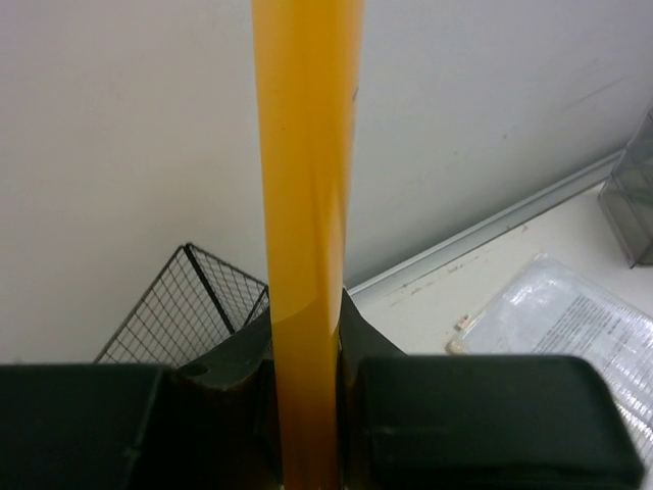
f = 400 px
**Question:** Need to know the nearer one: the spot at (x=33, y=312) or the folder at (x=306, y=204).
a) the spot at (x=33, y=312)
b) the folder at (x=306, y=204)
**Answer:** b

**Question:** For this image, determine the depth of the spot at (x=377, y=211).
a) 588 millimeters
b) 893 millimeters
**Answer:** a

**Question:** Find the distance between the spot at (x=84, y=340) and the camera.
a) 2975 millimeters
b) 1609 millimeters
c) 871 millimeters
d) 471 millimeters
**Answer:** d

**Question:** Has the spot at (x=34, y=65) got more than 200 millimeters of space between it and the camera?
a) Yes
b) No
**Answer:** a

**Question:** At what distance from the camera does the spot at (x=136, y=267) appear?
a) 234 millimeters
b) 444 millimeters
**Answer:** b

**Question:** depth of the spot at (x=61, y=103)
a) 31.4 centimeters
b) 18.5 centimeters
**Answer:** a

